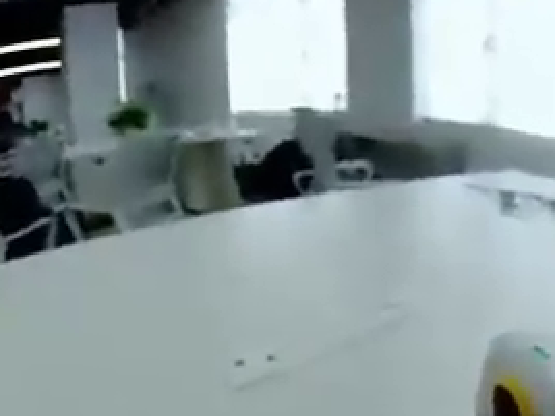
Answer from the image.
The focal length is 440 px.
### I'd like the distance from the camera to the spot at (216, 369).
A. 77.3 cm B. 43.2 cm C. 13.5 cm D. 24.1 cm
B.

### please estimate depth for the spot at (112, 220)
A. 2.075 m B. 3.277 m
A.

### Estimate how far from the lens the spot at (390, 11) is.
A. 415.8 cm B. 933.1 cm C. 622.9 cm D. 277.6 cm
D.

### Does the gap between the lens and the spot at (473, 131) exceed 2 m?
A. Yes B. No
A.

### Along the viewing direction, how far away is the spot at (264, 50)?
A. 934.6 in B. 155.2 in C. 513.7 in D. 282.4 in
B.

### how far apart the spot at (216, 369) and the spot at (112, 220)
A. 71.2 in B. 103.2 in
A.

